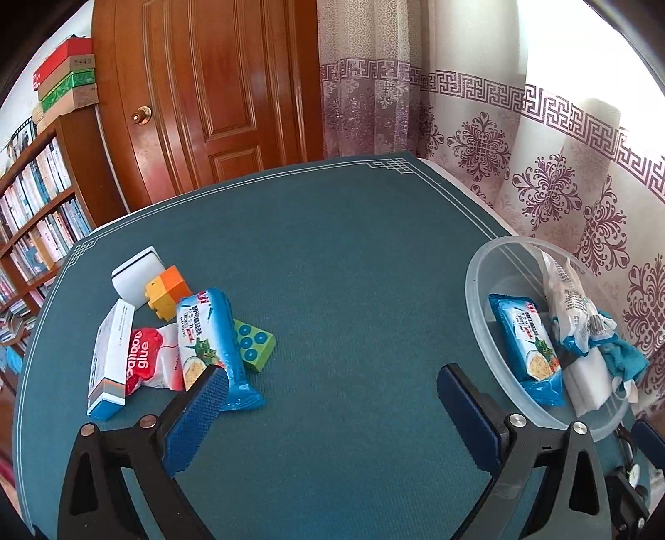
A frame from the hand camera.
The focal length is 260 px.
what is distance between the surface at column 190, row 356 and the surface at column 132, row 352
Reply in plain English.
Straight-line distance, the surface at column 190, row 356 to the surface at column 132, row 352: 2.6 inches.
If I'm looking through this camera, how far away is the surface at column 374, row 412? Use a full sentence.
The surface at column 374, row 412 lies at roughly 6.3 inches from the camera.
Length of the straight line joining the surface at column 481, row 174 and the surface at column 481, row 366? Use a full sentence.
Measured in 3D, the distance from the surface at column 481, row 174 to the surface at column 481, row 366 is 16.6 inches.
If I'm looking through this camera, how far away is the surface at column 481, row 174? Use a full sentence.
Looking through the camera, the surface at column 481, row 174 is about 16.4 inches away.
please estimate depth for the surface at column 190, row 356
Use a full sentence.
From the viewpoint of this photo, the surface at column 190, row 356 is 6.2 inches away.
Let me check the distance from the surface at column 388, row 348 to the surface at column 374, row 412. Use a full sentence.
The 3D distance between the surface at column 388, row 348 and the surface at column 374, row 412 comes to 2.1 inches.
